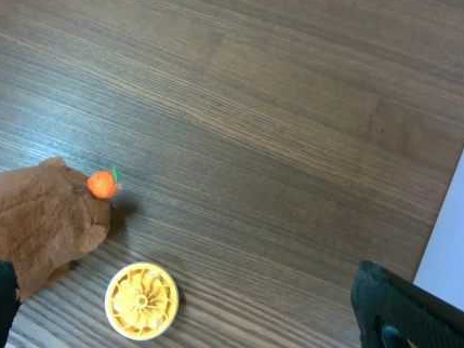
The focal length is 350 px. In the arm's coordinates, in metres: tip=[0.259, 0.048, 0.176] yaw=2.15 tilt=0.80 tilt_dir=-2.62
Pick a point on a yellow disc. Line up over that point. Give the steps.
Yellow disc: pixel (141, 299)
Spot straight below the gripper: (170, 278)
Gap right in the image ~ -0.020 m
Gap up in the image ~ -0.014 m
Image right, in the arm's axes = (cos(yaw), sin(yaw)) = (cos(2.15), sin(2.15)) = (-0.547, 0.837)
Image up, in the arm's axes = (-sin(yaw), cos(yaw)) = (-0.837, -0.547)
Move = gap right * image right + gap up * image up = -0.020 * (-0.547, 0.837) + (-0.014) * (-0.837, -0.547) = (0.023, -0.009) m
Target = tip + move = (0.259, 0.048) + (0.023, -0.009) = (0.282, 0.039) m
Length of the move = sqrt(0.023**2 + (-0.009)**2) = 0.025 m
Lined up already (within 0.02 m)? 0.025 >= 0.02, so no
